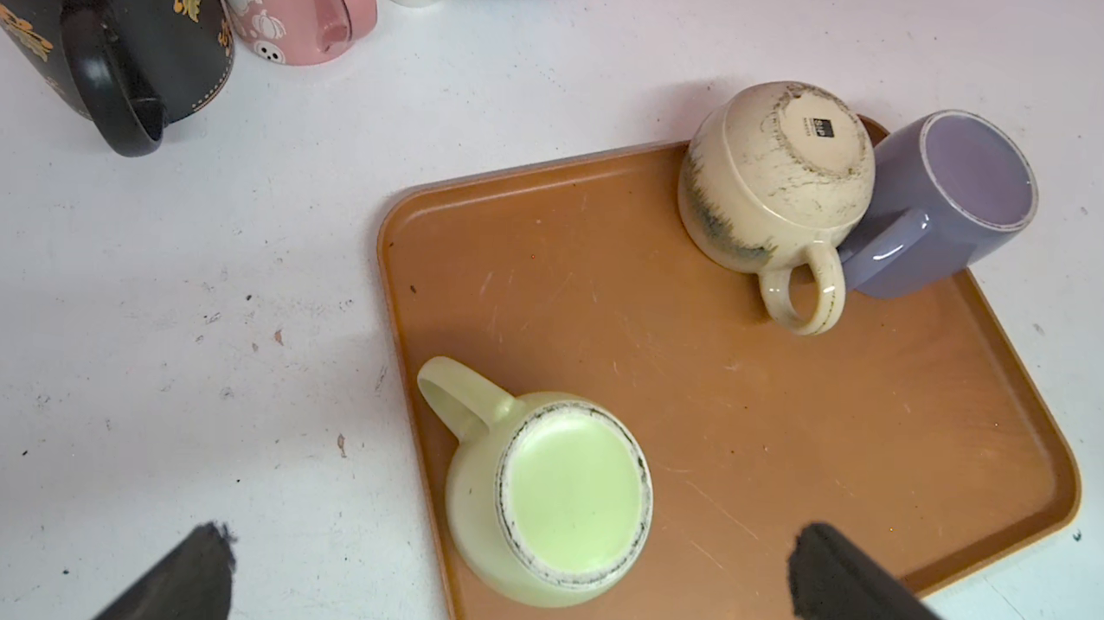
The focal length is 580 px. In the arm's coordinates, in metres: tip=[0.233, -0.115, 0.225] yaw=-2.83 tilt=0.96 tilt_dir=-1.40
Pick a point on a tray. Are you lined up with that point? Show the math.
Tray: at (884, 427)
Spot straight below the gripper: (425, 554)
Offset right in the picture ≈ 0.267 m
Offset up in the picture ≈ 0.061 m
Picture right, in the arm's axes = (cos(yaw), sin(yaw)) = (cos(-2.83), sin(-2.83)) = (-0.952, -0.307)
Picture up, in the arm's axes = (-sin(yaw), cos(yaw)) = (0.307, -0.952)
Move = offset right × picture right + offset up × picture up = 0.267 × (-0.952, -0.307) + 0.061 × (0.307, -0.952) = (-0.235, -0.140) m
Target = tip + move = (0.233, -0.115) + (-0.235, -0.140) = (-0.002, -0.255) m
Distance to move = √((-0.235)² + (-0.140)²) = 0.274 m
Lined up (within 0.02 m)? 0.274 ≥ 0.02, so no
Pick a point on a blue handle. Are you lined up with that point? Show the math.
Blue handle: at (862, 265)
Spot straight below the gripper: (425, 554)
Offset right in the picture ≈ 0.231 m
Offset up in the picture ≈ 0.134 m
Picture right, in the arm's axes = (cos(yaw), sin(yaw)) = (cos(-2.83), sin(-2.83)) = (-0.952, -0.307)
Picture up, in the arm's axes = (-sin(yaw), cos(yaw)) = (0.307, -0.952)
Move = offset right × picture right + offset up × picture up = 0.231 × (-0.952, -0.307) + 0.134 × (0.307, -0.952) = (-0.179, -0.198) m
Target = tip + move = (0.233, -0.115) + (-0.179, -0.198) = (0.054, -0.313) m
Distance to move = √((-0.179)² + (-0.198)²) = 0.267 m
Lined up (within 0.02 m)? 0.267 ≥ 0.02, so no
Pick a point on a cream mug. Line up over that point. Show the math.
Cream mug: at (780, 164)
Spot straight below the gripper: (425, 554)
Offset right in the picture ≈ 0.167 m
Offset up in the picture ≈ 0.168 m
Picture right, in the arm's axes = (cos(yaw), sin(yaw)) = (cos(-2.83), sin(-2.83)) = (-0.952, -0.307)
Picture up, in the arm's axes = (-sin(yaw), cos(yaw)) = (0.307, -0.952)
Move = offset right × picture right + offset up × picture up = 0.167 × (-0.952, -0.307) + 0.168 × (0.307, -0.952) = (-0.107, -0.211) m
Target = tip + move = (0.233, -0.115) + (-0.107, -0.211) = (0.126, -0.326) m
Distance to move = √((-0.107)² + (-0.211)²) = 0.237 m
Lined up before the move (within 0.02 m)? 0.237 ≥ 0.02, so no
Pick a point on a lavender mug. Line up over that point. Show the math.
Lavender mug: at (953, 201)
Spot straight below the gripper: (425, 554)
Offset right in the picture ≈ 0.265 m
Offset up in the picture ≈ 0.156 m
Picture right, in the arm's axes = (cos(yaw), sin(yaw)) = (cos(-2.83), sin(-2.83)) = (-0.952, -0.307)
Picture up, in the arm's axes = (-sin(yaw), cos(yaw)) = (0.307, -0.952)
Move = offset right × picture right + offset up × picture up = 0.265 × (-0.952, -0.307) + 0.156 × (0.307, -0.952) = (-0.204, -0.230) m
Target = tip + move = (0.233, -0.115) + (-0.204, -0.230) = (0.029, -0.345) m
Distance to move = √((-0.204)² + (-0.230)²) = 0.307 m
Lined up before the move (within 0.02 m)? 0.307 ≥ 0.02, so no
